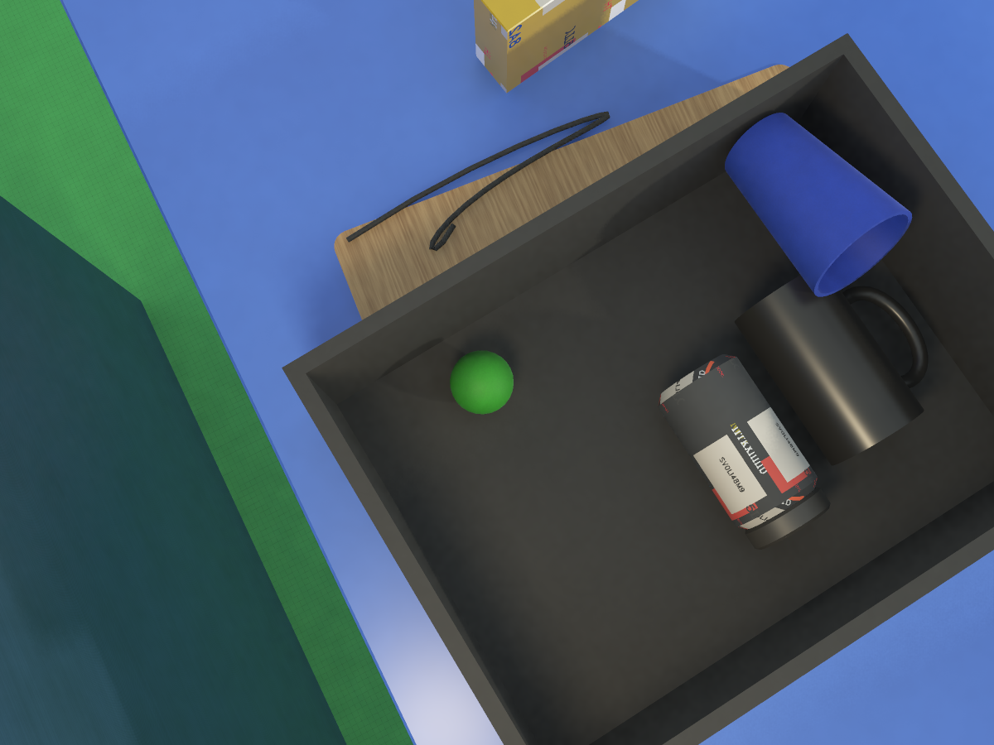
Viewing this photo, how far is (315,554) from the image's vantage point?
1541 millimetres

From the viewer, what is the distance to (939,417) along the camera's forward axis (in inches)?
28.21

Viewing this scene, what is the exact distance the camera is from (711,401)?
0.658 m

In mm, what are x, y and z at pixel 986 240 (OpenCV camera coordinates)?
(289, -78, 618)

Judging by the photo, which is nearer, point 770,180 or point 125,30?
point 770,180

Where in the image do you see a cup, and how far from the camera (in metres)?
(814, 203), 0.622 metres

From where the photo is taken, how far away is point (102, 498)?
99.6 cm

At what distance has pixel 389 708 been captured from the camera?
1501 mm

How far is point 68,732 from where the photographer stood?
702mm

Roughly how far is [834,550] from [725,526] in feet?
0.244

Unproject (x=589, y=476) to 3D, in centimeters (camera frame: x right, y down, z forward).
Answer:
(6.3, 7.1, 71.0)

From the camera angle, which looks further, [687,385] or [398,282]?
[398,282]

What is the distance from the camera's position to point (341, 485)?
28.09 inches

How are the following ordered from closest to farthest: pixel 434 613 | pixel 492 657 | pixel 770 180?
pixel 434 613 → pixel 770 180 → pixel 492 657

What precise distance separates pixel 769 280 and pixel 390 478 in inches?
11.76

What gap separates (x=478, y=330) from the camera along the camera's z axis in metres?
0.729

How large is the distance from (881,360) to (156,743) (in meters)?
0.625

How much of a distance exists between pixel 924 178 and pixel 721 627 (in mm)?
313
